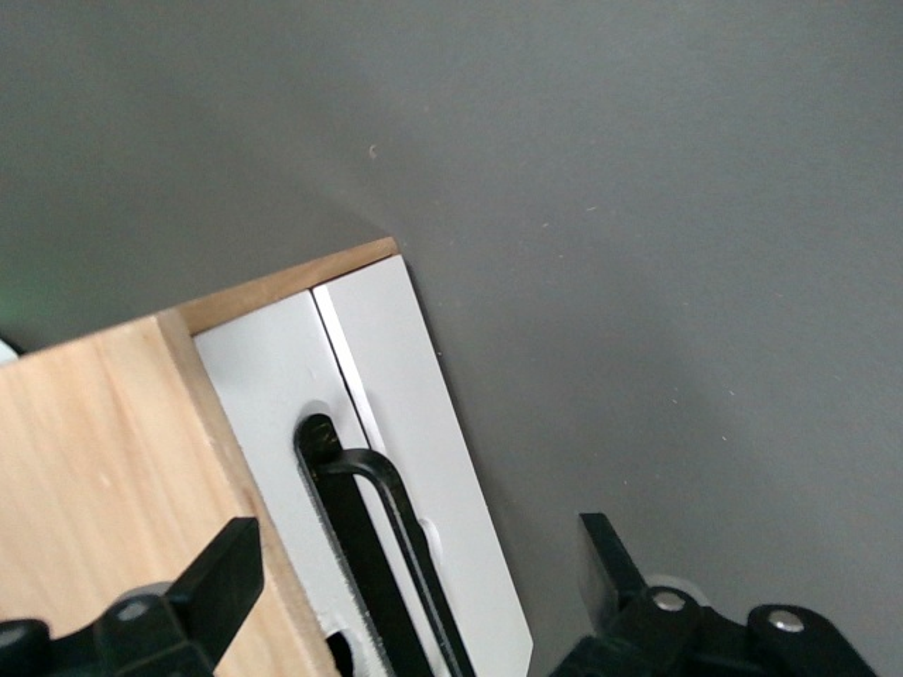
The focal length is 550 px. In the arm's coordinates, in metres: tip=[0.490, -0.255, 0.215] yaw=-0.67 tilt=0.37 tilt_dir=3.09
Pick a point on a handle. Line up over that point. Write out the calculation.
Handle: pixel (377, 543)
Where the gripper would land: (539, 342)
Offset right in the image ≈ -0.055 m
Offset up in the image ≈ -0.065 m
Image right, in the arm's axes = (cos(yaw), sin(yaw)) = (cos(-0.67), sin(-0.67)) = (0.784, -0.621)
Image up, in the arm's axes = (-sin(yaw), cos(yaw)) = (0.621, 0.784)
Move = offset right × image right + offset up × image up = -0.055 × (0.784, -0.621) + (-0.065) × (0.621, 0.784) = (-0.083, -0.017) m
New position = tip + move = (0.490, -0.255) + (-0.083, -0.017) = (0.407, -0.272) m
Length of the move = √((-0.083)² + (-0.017)²) = 0.085 m
Lined up to begin with (within 0.02 m)? 0.085 ≥ 0.02, so no
